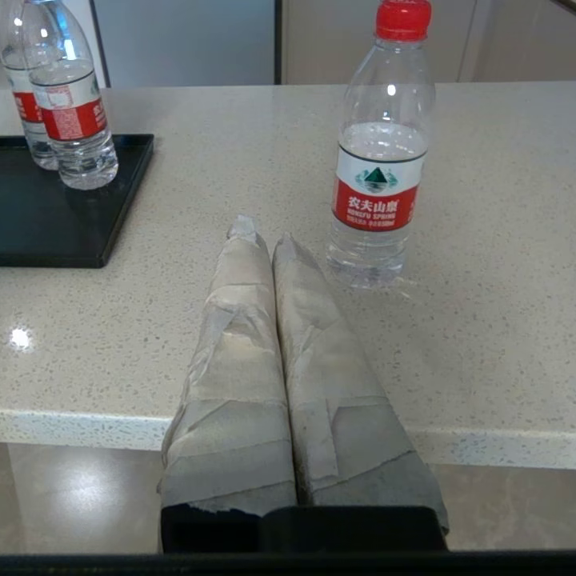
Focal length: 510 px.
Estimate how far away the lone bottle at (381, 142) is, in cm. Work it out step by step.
Physical span ≈ 5.7 cm
Edge pixels: (338, 136), (427, 149)
Span in pixels = √((427 − 338)² + (149 − 136)²) = 90 px
Distance = focal length × physical span ÷ span in pixels = 510 × 5.7 ÷ 90 = 32.3 cm
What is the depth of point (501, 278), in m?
0.398
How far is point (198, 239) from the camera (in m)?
0.456
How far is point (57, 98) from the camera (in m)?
0.464
